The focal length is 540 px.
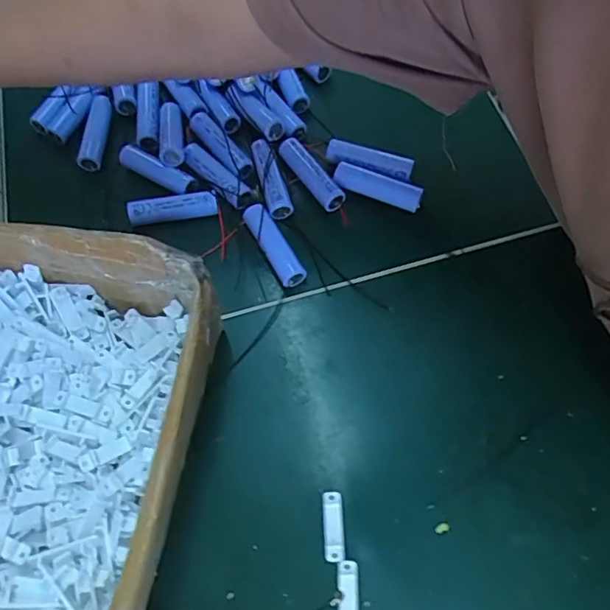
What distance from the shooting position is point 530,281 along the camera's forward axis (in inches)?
14.52

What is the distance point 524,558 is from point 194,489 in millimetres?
193

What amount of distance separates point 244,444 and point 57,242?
16.3cm

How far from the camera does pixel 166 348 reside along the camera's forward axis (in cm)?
32.9

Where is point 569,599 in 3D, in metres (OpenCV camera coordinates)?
(0.143, 0.159, 0.294)

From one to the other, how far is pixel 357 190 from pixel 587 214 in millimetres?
182

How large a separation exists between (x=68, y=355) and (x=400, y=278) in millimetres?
223

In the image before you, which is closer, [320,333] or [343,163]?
[320,333]

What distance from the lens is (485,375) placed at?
0.350 meters

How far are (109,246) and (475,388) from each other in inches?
9.43

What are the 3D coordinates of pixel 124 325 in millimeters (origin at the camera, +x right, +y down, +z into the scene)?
(-114, 13, 346)

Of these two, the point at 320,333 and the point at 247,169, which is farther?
the point at 247,169

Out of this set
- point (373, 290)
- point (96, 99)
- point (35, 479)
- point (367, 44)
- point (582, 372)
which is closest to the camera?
point (367, 44)

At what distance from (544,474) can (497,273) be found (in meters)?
0.134

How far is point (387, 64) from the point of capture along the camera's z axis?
283 mm

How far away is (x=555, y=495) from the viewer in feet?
1.035

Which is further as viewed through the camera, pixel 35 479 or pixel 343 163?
pixel 343 163

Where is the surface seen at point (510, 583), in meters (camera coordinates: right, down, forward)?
(0.113, 0.152, 0.298)

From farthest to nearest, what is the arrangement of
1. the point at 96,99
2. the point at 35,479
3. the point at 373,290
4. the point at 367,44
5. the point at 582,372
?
the point at 96,99, the point at 373,290, the point at 582,372, the point at 35,479, the point at 367,44

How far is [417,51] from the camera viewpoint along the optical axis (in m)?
0.264

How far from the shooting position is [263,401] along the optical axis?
0.349 metres

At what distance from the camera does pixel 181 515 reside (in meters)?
0.324

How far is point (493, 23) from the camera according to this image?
0.757 ft
